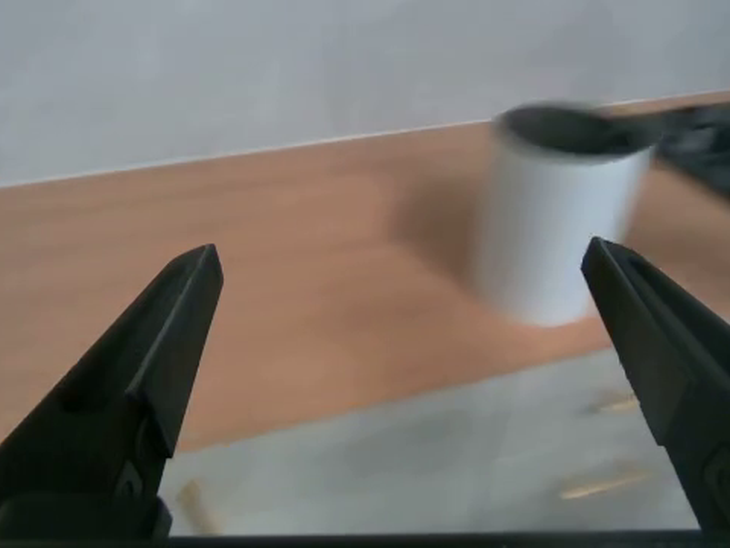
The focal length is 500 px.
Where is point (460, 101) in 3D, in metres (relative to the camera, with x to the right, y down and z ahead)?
(0.183, -0.336, 0.961)

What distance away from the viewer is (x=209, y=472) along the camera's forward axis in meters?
0.457

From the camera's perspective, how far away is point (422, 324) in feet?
1.810

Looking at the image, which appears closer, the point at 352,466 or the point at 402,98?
the point at 352,466

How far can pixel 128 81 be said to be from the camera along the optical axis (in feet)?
2.484

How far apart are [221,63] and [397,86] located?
311 mm

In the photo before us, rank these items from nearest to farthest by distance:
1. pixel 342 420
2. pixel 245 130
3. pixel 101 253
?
1. pixel 342 420
2. pixel 101 253
3. pixel 245 130

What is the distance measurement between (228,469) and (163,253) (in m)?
0.306

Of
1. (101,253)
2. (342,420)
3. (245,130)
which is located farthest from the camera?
(245,130)

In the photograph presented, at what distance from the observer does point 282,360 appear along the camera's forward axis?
20.15 inches

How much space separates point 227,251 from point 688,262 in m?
0.607

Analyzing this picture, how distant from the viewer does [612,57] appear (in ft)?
3.308

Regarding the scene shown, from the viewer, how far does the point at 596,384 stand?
59.6cm

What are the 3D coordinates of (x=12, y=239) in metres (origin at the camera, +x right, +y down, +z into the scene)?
(-0.486, -0.047, 0.674)

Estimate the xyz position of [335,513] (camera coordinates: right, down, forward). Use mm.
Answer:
(-40, 309, 630)

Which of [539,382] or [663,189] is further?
[663,189]

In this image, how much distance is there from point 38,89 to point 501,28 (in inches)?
30.19

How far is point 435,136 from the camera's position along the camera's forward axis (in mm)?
938

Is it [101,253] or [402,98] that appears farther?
[402,98]

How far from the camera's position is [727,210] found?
0.752 metres

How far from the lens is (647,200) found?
2.517 feet

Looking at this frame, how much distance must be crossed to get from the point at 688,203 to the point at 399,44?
1.764 feet

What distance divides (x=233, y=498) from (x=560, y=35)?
96.0 cm
